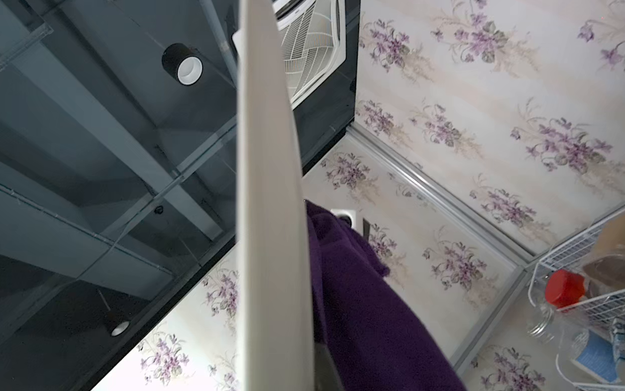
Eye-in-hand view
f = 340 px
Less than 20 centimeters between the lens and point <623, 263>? no
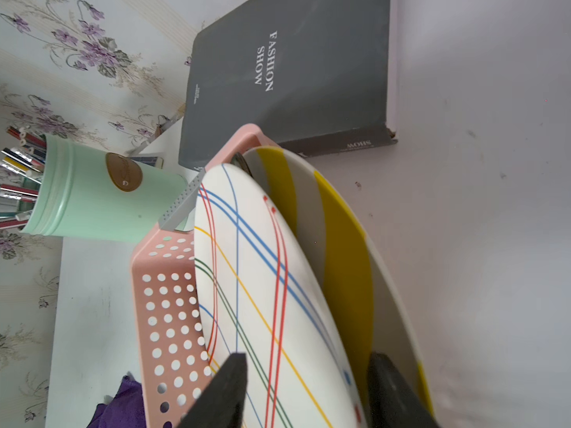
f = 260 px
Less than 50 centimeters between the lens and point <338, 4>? yes
